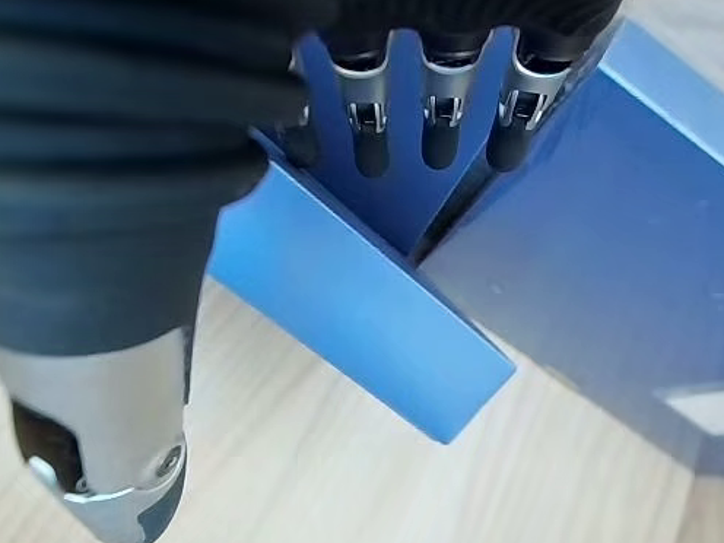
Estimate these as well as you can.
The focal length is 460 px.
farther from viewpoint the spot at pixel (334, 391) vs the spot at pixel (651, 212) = The spot at pixel (334, 391).
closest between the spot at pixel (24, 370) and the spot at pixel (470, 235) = The spot at pixel (24, 370).
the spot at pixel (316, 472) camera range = 12.7 inches.
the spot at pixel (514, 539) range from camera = 13.6 inches.
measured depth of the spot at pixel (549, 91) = 5.2 inches.
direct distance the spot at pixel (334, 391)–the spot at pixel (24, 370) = 11.5 inches.
